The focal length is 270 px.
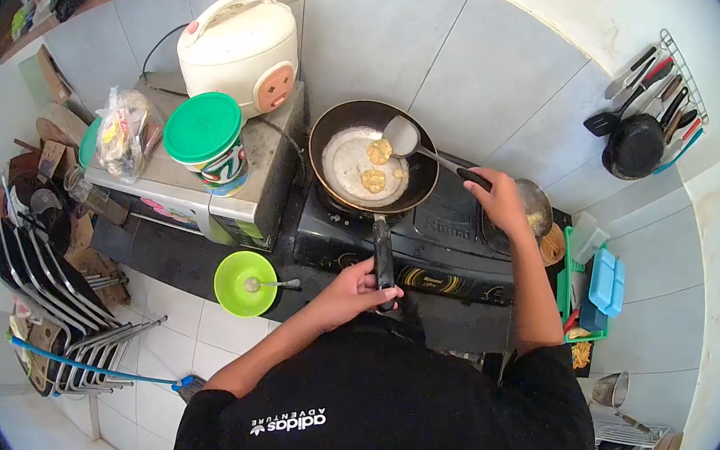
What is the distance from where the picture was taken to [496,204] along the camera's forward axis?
1.375 ft

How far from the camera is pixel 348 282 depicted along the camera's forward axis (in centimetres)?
39.8

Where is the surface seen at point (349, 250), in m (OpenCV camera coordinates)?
(-0.023, 0.059, 0.623)

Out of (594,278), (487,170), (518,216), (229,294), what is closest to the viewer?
(518,216)

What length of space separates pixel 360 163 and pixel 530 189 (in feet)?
1.59

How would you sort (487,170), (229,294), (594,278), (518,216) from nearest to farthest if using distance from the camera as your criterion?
(518,216), (487,170), (229,294), (594,278)

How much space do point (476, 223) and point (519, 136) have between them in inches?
11.34

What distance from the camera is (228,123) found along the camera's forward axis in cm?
29.2

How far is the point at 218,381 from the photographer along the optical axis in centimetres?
33.5

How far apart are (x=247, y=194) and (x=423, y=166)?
0.42 m

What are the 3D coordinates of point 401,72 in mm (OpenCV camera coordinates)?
(96, -357, 561)

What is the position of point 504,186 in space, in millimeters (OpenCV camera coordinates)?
(244, -65, 410)

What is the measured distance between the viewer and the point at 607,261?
2.229ft

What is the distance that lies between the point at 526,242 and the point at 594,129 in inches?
19.51

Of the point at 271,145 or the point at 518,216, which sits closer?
the point at 518,216

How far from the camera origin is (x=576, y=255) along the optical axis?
756 mm

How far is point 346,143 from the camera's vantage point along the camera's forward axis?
0.64 m

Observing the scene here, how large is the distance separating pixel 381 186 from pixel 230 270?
1.334ft

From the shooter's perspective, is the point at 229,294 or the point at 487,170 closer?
the point at 487,170

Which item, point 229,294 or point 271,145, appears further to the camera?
point 229,294

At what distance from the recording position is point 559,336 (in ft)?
1.13

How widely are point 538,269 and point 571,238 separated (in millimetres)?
641

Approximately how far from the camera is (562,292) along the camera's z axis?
75.2cm
